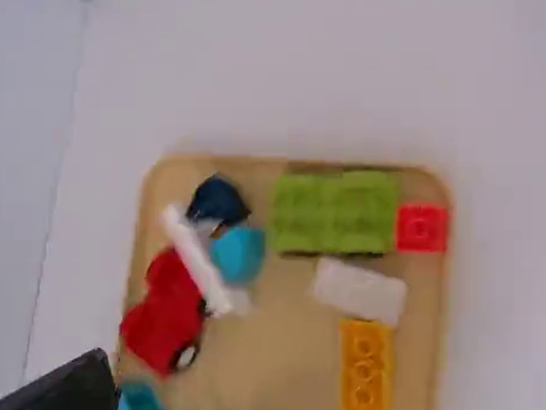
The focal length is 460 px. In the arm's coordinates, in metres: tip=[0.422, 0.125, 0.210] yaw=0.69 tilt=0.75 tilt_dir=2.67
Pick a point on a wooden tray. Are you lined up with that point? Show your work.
Wooden tray: pixel (283, 372)
Spot straight below the gripper: (457, 328)
Error right in the image ≈ -0.130 m
Error up in the image ≈ -0.034 m
Image right, in the arm's axes = (cos(yaw), sin(yaw)) = (cos(0.69), sin(0.69)) = (0.771, 0.637)
Image up, in the arm's axes = (-sin(yaw), cos(yaw)) = (-0.637, 0.771)
Move = error right × image right + error up × image up = -0.130 × (0.771, 0.637) + (-0.034) × (-0.637, 0.771) = (-0.079, -0.109) m
Goal = tip + move = (0.422, 0.125) + (-0.079, -0.109) = (0.343, 0.016) m
Length of the move = √((-0.079)² + (-0.109)²) = 0.135 m
Lined up (within 0.02 m)? 0.135 ≥ 0.02, so no
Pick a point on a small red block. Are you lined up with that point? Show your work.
Small red block: pixel (422, 227)
Spot straight below the gripper: (457, 328)
Error right in the image ≈ -0.016 m
Error up in the image ≈ 0.067 m
Image right, in the arm's axes = (cos(yaw), sin(yaw)) = (cos(0.69), sin(0.69)) = (0.771, 0.637)
Image up, in the arm's axes = (-sin(yaw), cos(yaw)) = (-0.637, 0.771)
Move = error right × image right + error up × image up = -0.016 × (0.771, 0.637) + 0.067 × (-0.637, 0.771) = (-0.055, 0.041) m
Goal = tip + move = (0.422, 0.125) + (-0.055, 0.041) = (0.367, 0.166) m
Length of the move = √((-0.055)² + 0.041²) = 0.069 m
Lined up (within 0.02 m)? 0.069 ≥ 0.02, so no
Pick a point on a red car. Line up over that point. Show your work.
Red car: pixel (167, 315)
Spot straight below the gripper: (457, 328)
Error right in the image ≈ -0.215 m
Error up in the image ≈ 0.009 m
Image right, in the arm's axes = (cos(yaw), sin(yaw)) = (cos(0.69), sin(0.69)) = (0.771, 0.637)
Image up, in the arm's axes = (-sin(yaw), cos(yaw)) = (-0.637, 0.771)
Move = error right × image right + error up × image up = -0.215 × (0.771, 0.637) + 0.009 × (-0.637, 0.771) = (-0.171, -0.130) m
Goal = tip + move = (0.422, 0.125) + (-0.171, -0.130) = (0.251, -0.005) m
Length of the move = √((-0.171)² + (-0.130)²) = 0.215 m
Already lined up (within 0.02 m)? 0.215 ≥ 0.02, so no
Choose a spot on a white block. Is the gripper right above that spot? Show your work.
White block: pixel (357, 290)
Spot straight below the gripper: (457, 328)
Error right in the image ≈ -0.065 m
Error up in the image ≈ 0.026 m
Image right, in the arm's axes = (cos(yaw), sin(yaw)) = (cos(0.69), sin(0.69)) = (0.771, 0.637)
Image up, in the arm's axes = (-sin(yaw), cos(yaw)) = (-0.637, 0.771)
Move = error right × image right + error up × image up = -0.065 × (0.771, 0.637) + 0.026 × (-0.637, 0.771) = (-0.067, -0.021) m
Goal = tip + move = (0.422, 0.125) + (-0.067, -0.021) = (0.355, 0.104) m
Length of the move = √((-0.067)² + (-0.021)²) = 0.070 m
Lined up (within 0.02 m)? 0.070 ≥ 0.02, so no
